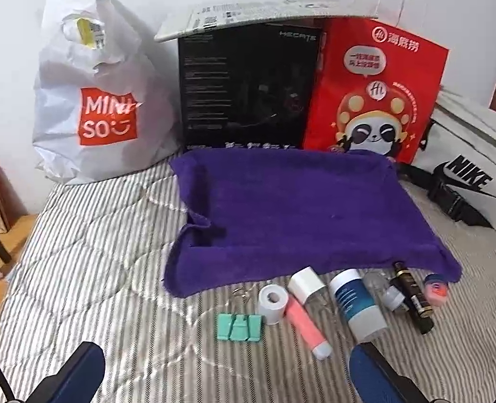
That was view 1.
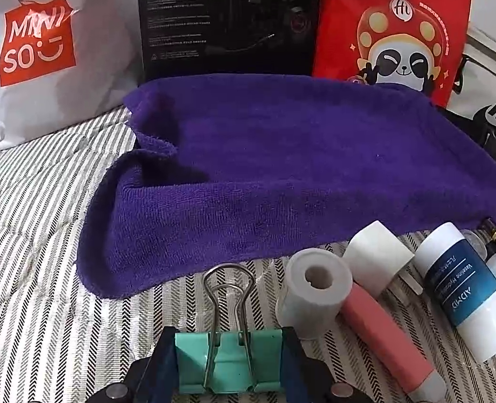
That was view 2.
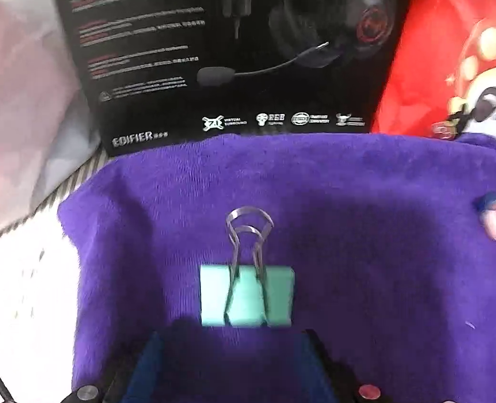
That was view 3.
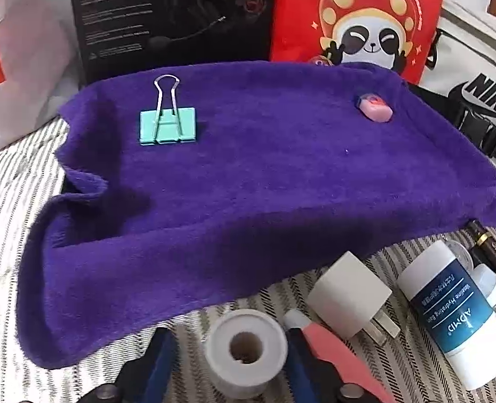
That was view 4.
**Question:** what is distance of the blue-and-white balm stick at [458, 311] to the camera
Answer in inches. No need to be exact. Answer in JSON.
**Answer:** {"result_in": 4}

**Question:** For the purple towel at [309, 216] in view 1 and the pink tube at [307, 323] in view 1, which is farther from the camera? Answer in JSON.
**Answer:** {"result": "purple towel"}

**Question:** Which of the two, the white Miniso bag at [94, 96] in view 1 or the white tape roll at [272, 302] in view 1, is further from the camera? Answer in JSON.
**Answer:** {"result": "white Miniso bag"}

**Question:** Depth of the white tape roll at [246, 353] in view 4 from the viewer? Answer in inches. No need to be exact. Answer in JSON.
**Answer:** {"result_in": 4}

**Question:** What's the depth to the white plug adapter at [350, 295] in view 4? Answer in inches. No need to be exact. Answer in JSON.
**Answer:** {"result_in": 4}

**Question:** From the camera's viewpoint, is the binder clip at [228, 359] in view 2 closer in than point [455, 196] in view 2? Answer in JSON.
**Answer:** {"result": true}

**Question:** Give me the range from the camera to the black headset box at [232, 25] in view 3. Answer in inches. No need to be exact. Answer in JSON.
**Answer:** {"result_in": 6}

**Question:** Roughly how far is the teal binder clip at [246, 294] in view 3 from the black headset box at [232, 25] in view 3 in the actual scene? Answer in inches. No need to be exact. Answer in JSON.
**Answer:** {"result_in": 6}

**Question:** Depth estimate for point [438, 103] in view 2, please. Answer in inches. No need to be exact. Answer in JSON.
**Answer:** {"result_in": 15}

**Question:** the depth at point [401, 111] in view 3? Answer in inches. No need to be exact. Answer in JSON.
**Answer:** {"result_in": 7}

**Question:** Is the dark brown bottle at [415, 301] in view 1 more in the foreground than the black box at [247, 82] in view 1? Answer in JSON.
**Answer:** {"result": true}

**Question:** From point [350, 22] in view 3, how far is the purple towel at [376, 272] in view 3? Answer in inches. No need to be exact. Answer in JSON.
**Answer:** {"result_in": 6}

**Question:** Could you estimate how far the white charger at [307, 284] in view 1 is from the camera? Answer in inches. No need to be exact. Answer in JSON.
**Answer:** {"result_in": 11}

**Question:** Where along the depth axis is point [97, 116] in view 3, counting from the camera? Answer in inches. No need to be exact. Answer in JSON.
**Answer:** {"result_in": 7}

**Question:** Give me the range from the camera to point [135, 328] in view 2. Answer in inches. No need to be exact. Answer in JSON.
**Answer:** {"result_in": 5}

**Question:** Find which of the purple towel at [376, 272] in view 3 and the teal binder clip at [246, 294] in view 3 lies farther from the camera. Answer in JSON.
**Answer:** {"result": "purple towel"}

